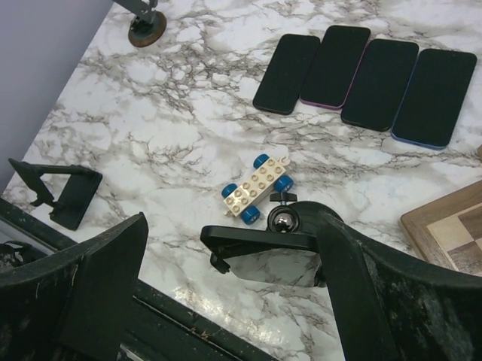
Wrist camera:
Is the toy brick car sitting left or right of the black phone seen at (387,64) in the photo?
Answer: Left.
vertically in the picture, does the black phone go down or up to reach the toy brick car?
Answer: Down.
